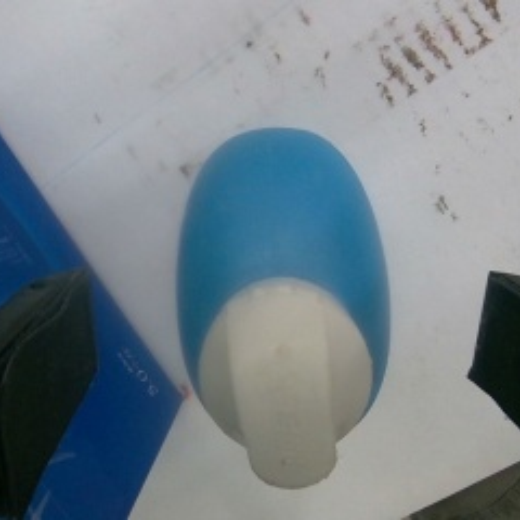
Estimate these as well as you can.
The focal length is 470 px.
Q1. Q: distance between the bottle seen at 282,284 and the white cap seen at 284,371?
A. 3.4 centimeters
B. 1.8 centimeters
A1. B

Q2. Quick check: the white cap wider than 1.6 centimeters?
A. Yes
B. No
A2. A

